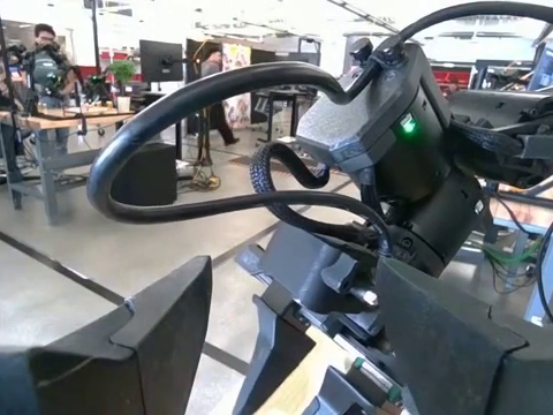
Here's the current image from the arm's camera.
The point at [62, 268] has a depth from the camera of two hundred thirty-six centimetres.
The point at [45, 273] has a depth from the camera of two hundred twenty-nine centimetres.
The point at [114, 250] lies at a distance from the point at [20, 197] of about one hundred forty-four centimetres.
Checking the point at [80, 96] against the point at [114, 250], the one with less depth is the point at [114, 250].
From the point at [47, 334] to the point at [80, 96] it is two hundred thirty centimetres.
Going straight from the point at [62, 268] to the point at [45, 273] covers ten centimetres.
